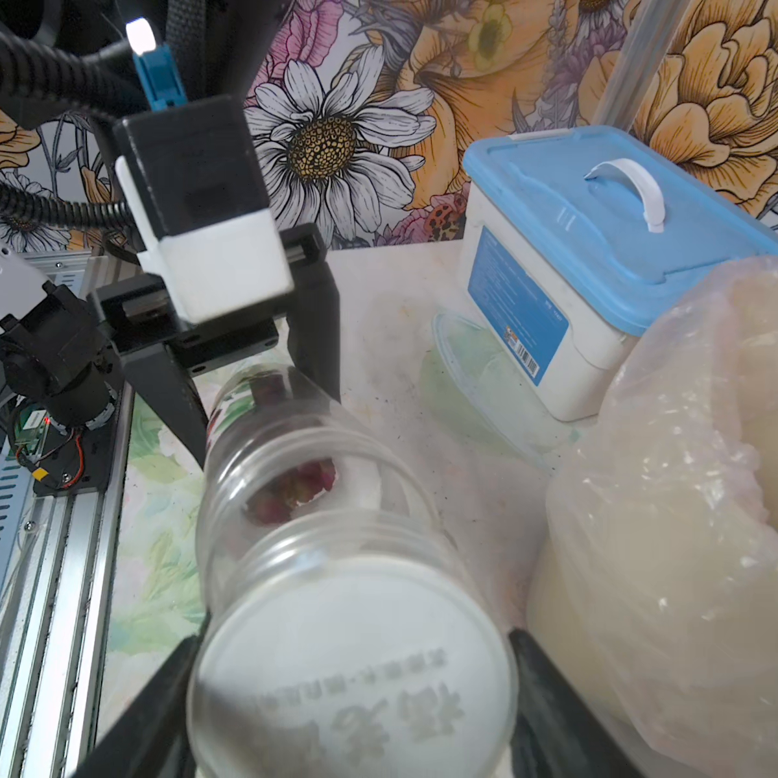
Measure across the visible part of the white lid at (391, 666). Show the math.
True size ≈ 5.5 cm
Opposite edges: (196, 666), (513, 666)
Size in pixels = 513 - 196 = 317 px
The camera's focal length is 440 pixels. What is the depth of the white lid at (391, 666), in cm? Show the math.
Distance = focal length × true size / size in pixels = 440 × 5.5 / 317 = 7.6 cm
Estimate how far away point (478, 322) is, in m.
0.61
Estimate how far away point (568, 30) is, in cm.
57.9
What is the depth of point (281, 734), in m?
0.07
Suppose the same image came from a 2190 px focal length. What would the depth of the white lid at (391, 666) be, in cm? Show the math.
Distance = focal length × true size / size in pixels = 2190 × 5.5 / 317 = 38.0 cm
